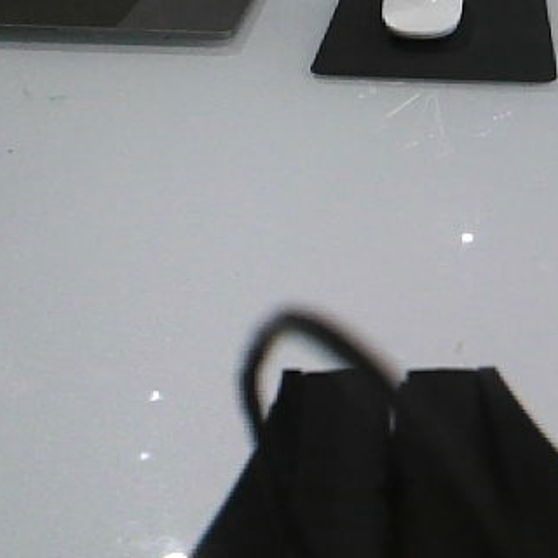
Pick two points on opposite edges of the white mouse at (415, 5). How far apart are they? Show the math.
Real span ≈ 5.7 cm
Edges: (382, 2), (460, 10)
Span in pixels = √((460 − 382)² + (10 − 2)²) = 78 px
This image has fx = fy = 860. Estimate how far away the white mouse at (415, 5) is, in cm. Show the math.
Distance from the camera = focal length × real span / span in pixels = 860 × 5.7 / 78 = 62.8 cm
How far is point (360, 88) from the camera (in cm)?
55.2
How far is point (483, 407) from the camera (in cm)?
10.1
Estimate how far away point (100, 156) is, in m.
0.483
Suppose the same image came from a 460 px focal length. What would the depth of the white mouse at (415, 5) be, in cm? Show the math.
Distance from the camera = focal length × real span / span in pixels = 460 × 5.7 / 78 = 33.6 cm
